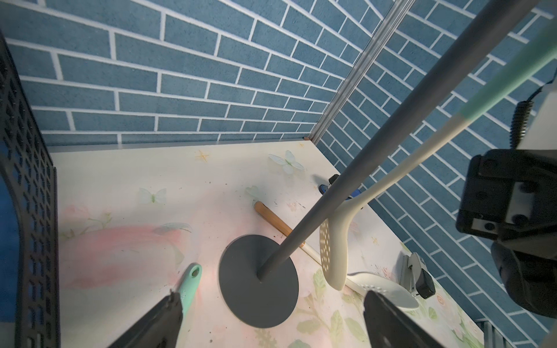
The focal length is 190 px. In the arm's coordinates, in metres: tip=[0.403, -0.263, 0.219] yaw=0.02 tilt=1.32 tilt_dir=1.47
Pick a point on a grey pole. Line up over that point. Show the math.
Grey pole: at (502, 13)
Going straight down, the gripper lands: below the image
Offset right in the image ≈ 0.066 m
Offset up in the image ≈ 0.095 m
Image right, in the arm's axes = (cos(yaw), sin(yaw)) = (cos(0.02), sin(0.02)) = (1.000, 0.020)
Image up, in the arm's axes = (-sin(yaw), cos(yaw)) = (-0.020, 1.000)
Move = offset right * image right + offset up * image up = 0.066 * (1.000, 0.020) + 0.095 * (-0.020, 1.000) = (0.064, 0.096) m
Goal = tip + move = (0.403, -0.263) + (0.064, 0.096) = (0.467, -0.167) m
Length of the move = sqrt(0.064^2 + 0.096^2) = 0.115 m
Already lined up (within 0.02 m)? 0.115 >= 0.02, so no
